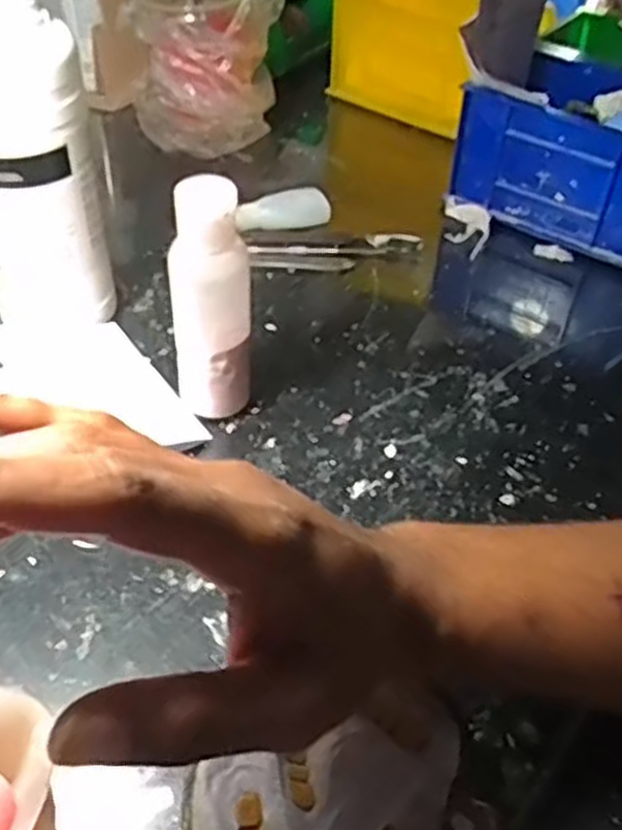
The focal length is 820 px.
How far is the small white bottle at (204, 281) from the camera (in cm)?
40.1
